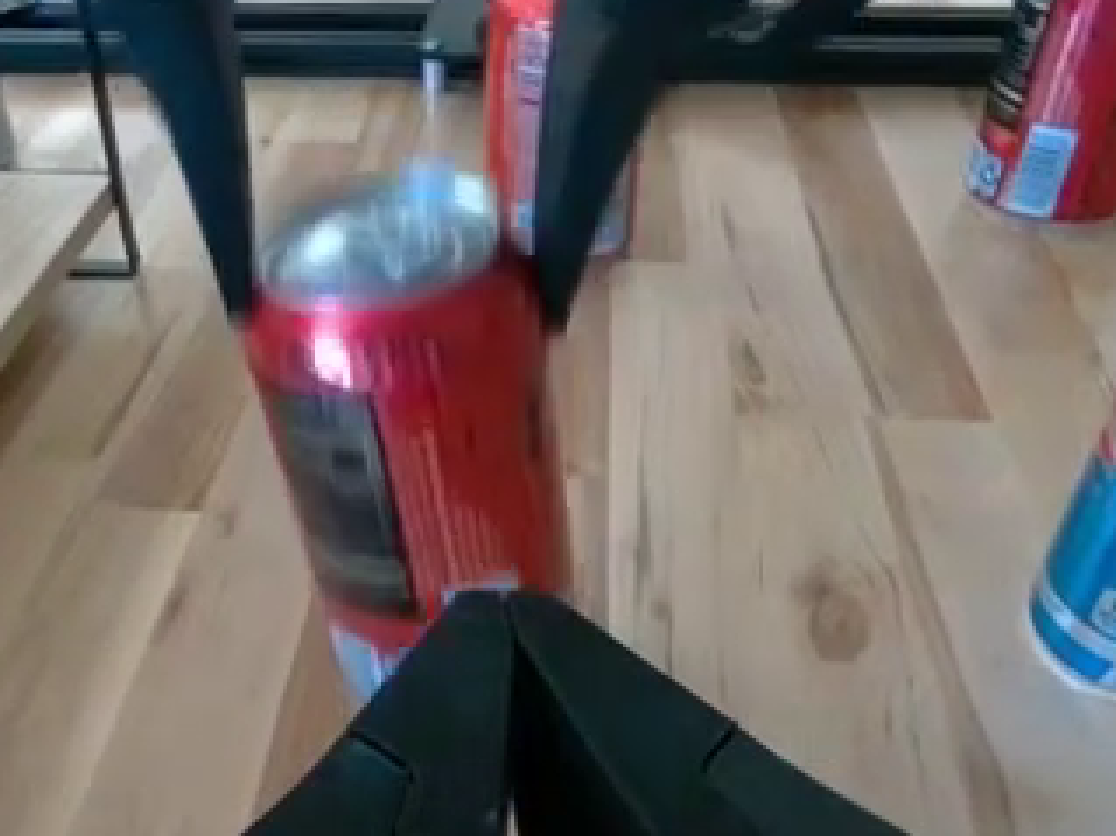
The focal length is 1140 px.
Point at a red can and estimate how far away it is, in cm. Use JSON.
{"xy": [393, 334], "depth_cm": 21.9}
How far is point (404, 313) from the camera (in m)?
0.22
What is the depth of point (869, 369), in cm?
42.3
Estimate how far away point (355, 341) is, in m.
0.22
